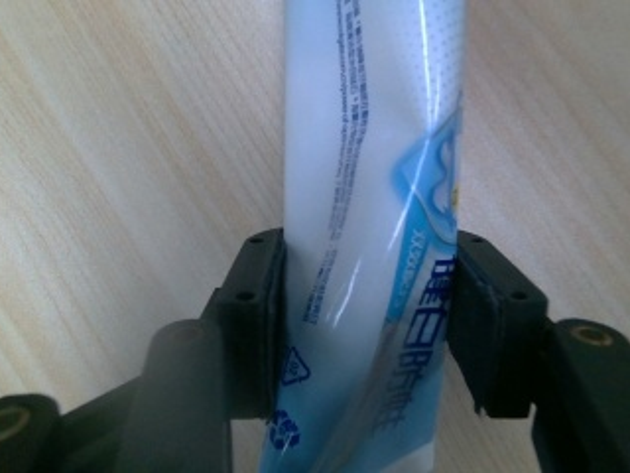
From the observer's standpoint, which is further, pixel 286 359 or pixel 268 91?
pixel 268 91

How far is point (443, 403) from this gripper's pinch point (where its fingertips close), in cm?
4.4

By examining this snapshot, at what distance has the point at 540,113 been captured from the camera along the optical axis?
0.352 feet

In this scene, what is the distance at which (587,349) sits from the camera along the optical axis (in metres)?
0.061

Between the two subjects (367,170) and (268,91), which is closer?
(367,170)

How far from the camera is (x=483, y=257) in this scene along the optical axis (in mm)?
79

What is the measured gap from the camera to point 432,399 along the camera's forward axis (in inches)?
3.25

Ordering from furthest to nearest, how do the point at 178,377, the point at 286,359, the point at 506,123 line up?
the point at 506,123 → the point at 286,359 → the point at 178,377

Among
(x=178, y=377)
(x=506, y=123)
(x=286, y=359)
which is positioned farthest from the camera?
(x=506, y=123)

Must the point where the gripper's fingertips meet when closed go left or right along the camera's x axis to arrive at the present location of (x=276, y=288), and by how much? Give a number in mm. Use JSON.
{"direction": "left", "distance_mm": 18}

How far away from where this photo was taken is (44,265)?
11.3 cm

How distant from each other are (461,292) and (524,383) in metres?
0.018

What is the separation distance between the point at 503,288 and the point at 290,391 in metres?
0.041

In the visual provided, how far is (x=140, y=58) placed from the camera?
0.109m

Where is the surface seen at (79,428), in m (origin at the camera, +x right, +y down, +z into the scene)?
(-0.032, 0.026, 0.059)

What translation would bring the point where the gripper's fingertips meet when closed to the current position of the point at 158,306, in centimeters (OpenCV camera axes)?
(-5.2, 1.2, 0.1)

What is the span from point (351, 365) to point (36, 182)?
0.310ft

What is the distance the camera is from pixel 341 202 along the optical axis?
77mm

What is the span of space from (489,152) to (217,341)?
83 mm

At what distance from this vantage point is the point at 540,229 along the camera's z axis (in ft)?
0.359

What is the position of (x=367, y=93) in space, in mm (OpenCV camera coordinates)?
(9, -25, 75)

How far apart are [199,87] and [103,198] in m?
0.038

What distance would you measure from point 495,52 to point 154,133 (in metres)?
0.089

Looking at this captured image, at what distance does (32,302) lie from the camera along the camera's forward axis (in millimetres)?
114

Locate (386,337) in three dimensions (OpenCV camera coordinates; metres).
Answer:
(0.013, 0.018, 0.075)

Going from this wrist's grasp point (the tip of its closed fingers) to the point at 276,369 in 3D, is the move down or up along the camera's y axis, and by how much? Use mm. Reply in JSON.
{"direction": "down", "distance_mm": 17}

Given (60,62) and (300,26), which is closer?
(300,26)
